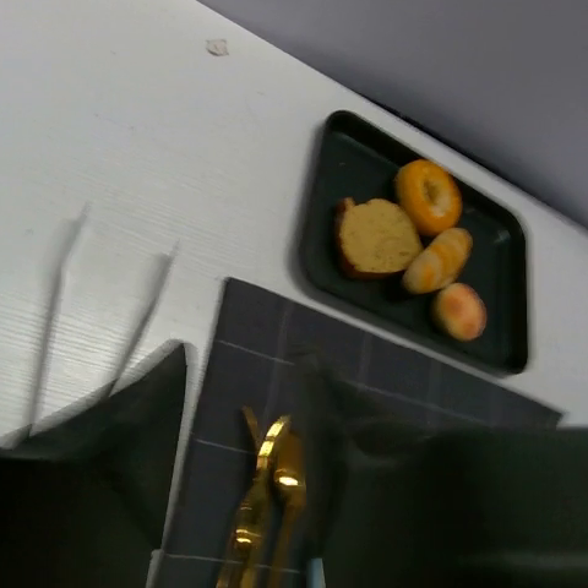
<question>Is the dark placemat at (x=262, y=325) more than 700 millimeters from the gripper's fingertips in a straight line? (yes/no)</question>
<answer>No</answer>
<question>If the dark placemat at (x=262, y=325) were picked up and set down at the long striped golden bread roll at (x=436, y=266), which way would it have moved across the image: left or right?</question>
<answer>Right</answer>
